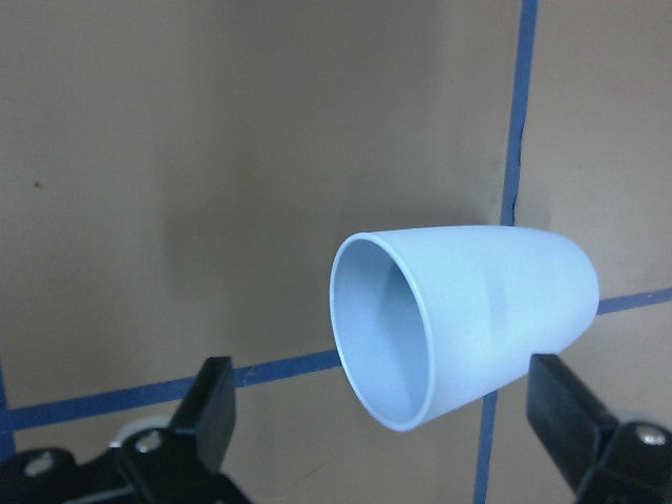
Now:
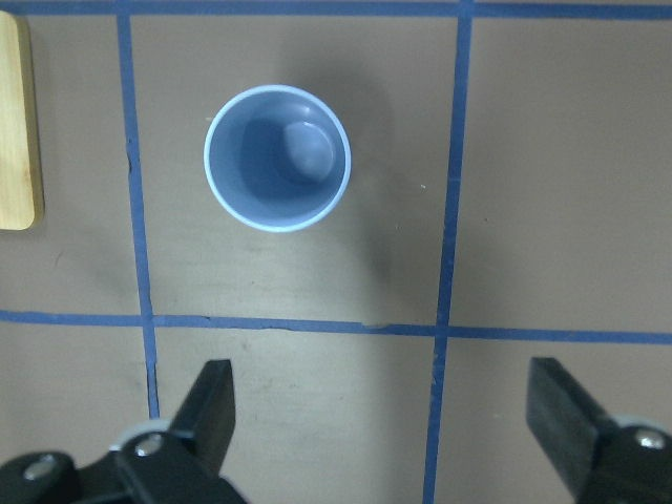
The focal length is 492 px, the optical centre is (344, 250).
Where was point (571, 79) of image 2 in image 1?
out of view
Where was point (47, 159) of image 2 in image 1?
out of view
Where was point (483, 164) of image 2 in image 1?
[13, 59]
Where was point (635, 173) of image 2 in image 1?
[313, 81]
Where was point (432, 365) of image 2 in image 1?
hidden
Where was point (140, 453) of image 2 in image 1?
on the gripper
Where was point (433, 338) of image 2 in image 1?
out of view
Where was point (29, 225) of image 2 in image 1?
out of view
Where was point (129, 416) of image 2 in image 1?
out of view
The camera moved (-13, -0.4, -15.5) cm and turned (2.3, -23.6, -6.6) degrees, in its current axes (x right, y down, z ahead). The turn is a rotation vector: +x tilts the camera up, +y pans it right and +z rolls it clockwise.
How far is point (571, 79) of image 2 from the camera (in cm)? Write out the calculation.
Match in image 1: out of view, so can't triangulate
Depth ~ 34.0 cm
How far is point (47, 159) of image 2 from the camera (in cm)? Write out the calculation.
Match in image 1: out of view, so can't triangulate
Depth ~ 37.3 cm
